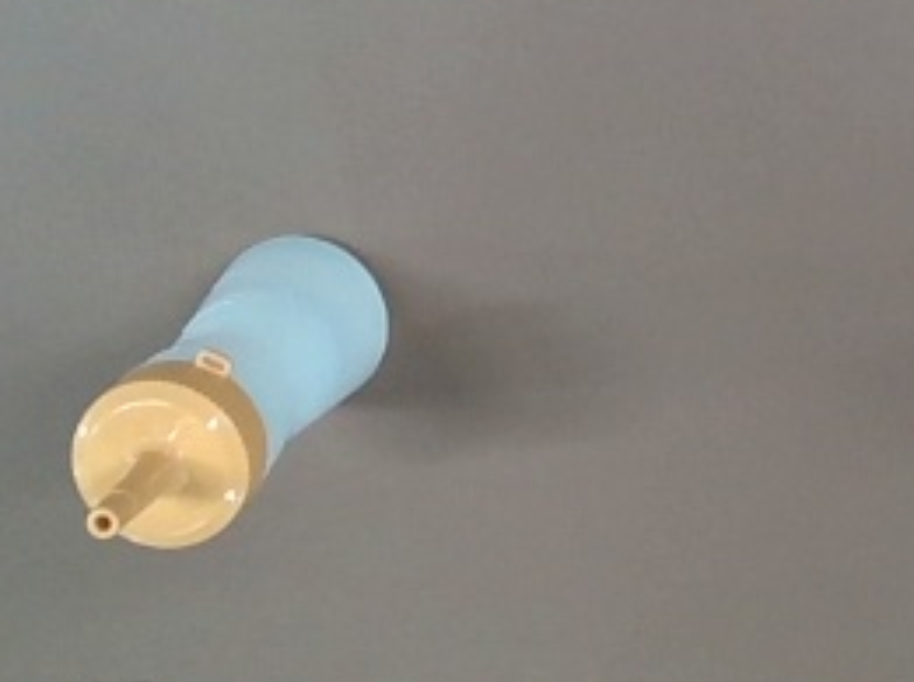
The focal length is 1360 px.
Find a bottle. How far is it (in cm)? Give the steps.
Position in the image: (281, 341)
Edge pixels: (172, 343), (279, 450)
Apparent size = sqrt((279 - 172)^2 + (450 - 343)^2) = 151 px
Physical size: about 4.8 cm
Depth = focal length * physical size / apparent size = 1360 * 4.8 / 151 = 43.2 cm
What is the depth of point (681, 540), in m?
0.571
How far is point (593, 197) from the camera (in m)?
0.540
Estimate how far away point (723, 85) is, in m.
0.529
